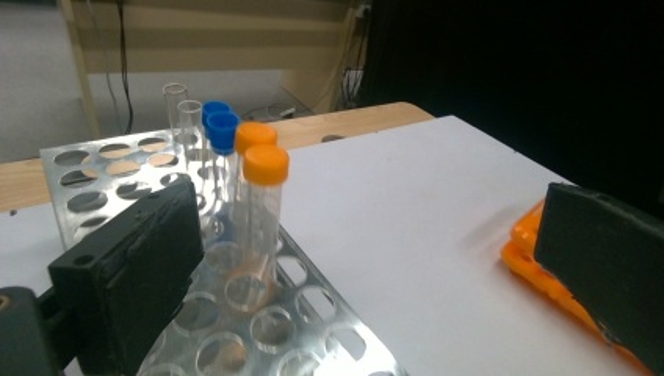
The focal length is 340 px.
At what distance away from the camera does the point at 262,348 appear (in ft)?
0.458

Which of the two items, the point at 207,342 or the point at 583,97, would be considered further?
the point at 583,97

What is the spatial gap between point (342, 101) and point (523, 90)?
1057 millimetres

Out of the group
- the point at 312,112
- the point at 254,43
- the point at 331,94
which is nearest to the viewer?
the point at 254,43

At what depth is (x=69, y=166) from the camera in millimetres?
204

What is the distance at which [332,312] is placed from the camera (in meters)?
0.161

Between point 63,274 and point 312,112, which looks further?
point 312,112

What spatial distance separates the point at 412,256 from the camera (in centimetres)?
30.6

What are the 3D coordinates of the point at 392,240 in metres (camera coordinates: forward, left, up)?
(0.318, -0.057, -0.049)

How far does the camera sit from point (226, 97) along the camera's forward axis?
203.0 centimetres

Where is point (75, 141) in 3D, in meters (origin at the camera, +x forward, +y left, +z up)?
(1.449, 1.098, 0.199)

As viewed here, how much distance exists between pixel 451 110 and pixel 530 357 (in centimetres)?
121.1

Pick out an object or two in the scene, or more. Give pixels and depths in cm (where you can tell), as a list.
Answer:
- orange rack [526, 242]
- metal rack [101, 157]: 21.6 cm

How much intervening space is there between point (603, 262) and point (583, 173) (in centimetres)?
112.5

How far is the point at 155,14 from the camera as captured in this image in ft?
4.127

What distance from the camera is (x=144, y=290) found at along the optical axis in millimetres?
66

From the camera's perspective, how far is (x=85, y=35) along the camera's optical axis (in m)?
1.171

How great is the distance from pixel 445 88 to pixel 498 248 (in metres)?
1.134
